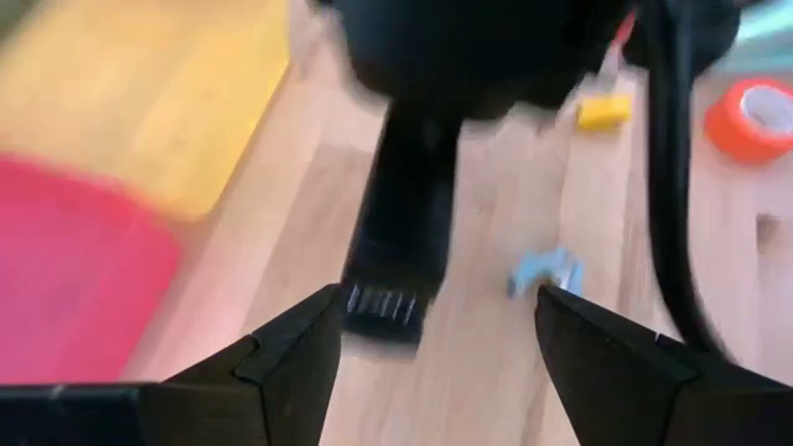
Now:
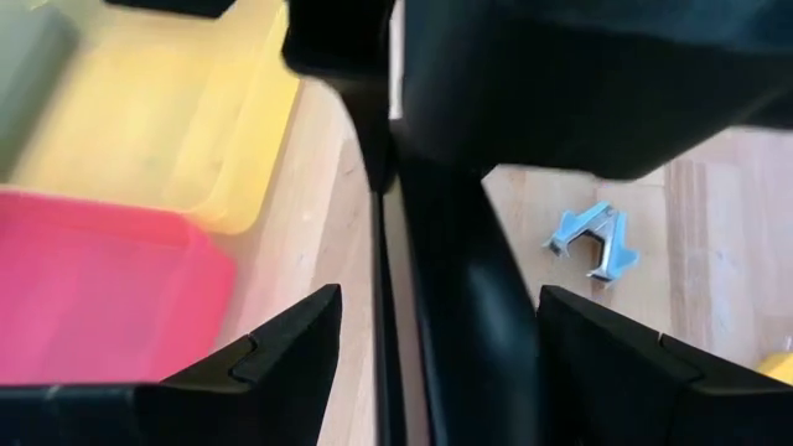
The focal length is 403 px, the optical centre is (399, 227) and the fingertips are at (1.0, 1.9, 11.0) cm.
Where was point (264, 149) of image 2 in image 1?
[233, 138]
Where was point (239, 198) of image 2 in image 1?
[198, 185]
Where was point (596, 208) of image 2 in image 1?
[557, 254]
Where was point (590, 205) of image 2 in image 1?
[551, 249]
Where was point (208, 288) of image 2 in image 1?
[147, 273]
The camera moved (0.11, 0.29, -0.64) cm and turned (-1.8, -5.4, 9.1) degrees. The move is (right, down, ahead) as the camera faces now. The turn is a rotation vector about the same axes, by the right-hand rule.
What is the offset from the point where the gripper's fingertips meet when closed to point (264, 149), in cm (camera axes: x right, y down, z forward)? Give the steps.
Same point in image 1: (233, 138)
Lens distortion: small
With the camera's turn undone = (233, 138) rotated by (1.8, 5.4, -9.1) degrees = (262, 152)
Disparity in y = 152 − 149 = 3 px, too small to triangulate
Depth ≈ 29.9 cm
Right of the camera = (x − centre x) × depth ÷ focal length = (264 − 399) × 29.9 ÷ 403 = -10.0 cm
Down from the camera = (y − centre y) × depth ÷ focal length = (149 − 227) × 29.9 ÷ 403 = -5.8 cm
Offset = (right, down, depth) − fingertips = (-10.0, -5.8, 29.9) − (1.0, 1.9, 11.0) = (-11.0, -7.7, 18.9) cm
Would the fingertips close on that exact spot? no
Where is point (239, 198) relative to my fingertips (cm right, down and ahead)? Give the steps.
Same point in image 1: (198, 185)
Lens distortion: small
With the camera's turn undone = (198, 185) rotated by (1.8, 5.4, -9.1) degrees = (238, 202)
Disparity in y = 202 − 198 = 4 px, too small to triangulate
Depth ≈ 27.6 cm
Right of the camera = (x − centre x) × depth ÷ focal length = (239 − 399) × 27.6 ÷ 403 = -11.0 cm
Down from the camera = (y − centre y) × depth ÷ focal length = (198 − 227) × 27.6 ÷ 403 = -2.0 cm
Offset = (right, down, depth) − fingertips = (-11.0, -2.0, 27.6) − (1.0, 1.9, 11.0) = (-12.0, -3.9, 16.6) cm
Would the fingertips close on that exact spot? no
